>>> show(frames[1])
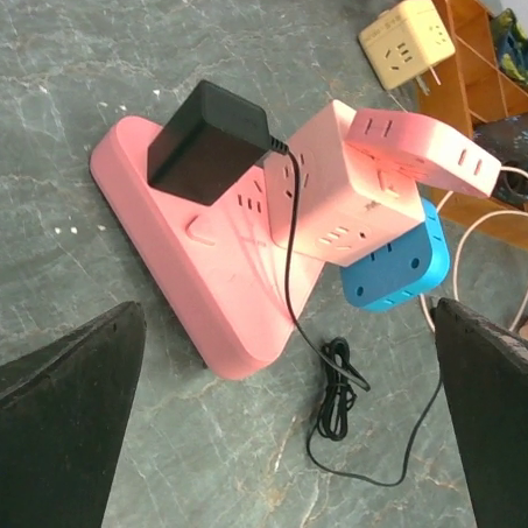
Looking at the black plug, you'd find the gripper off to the right in this shot.
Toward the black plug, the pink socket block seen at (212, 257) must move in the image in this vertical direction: up.
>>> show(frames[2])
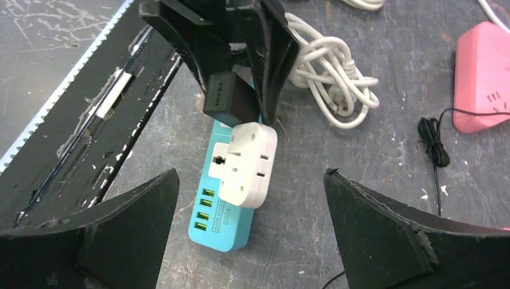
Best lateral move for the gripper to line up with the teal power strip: left.
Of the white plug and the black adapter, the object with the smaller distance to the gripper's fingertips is the white plug.
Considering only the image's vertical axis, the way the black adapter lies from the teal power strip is up.
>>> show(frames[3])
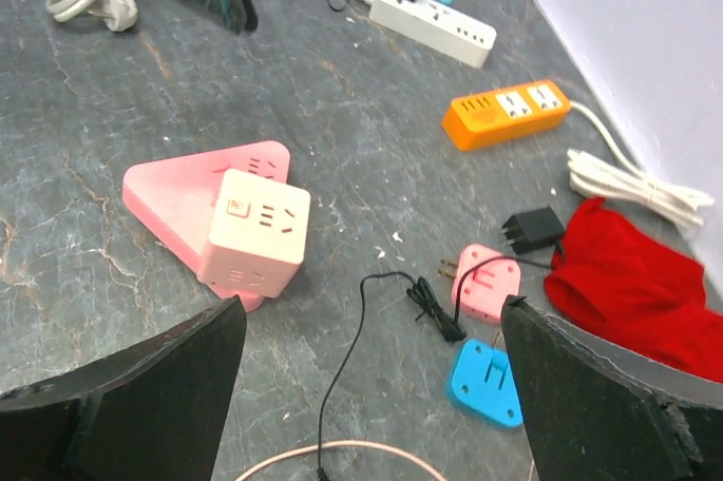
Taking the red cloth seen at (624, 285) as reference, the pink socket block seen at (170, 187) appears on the left side in the photo.
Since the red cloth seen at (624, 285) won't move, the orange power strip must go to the right in the image to meet it.
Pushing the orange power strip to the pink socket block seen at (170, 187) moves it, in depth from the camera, closer
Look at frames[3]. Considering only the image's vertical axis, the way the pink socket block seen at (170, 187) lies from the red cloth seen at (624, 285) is up.
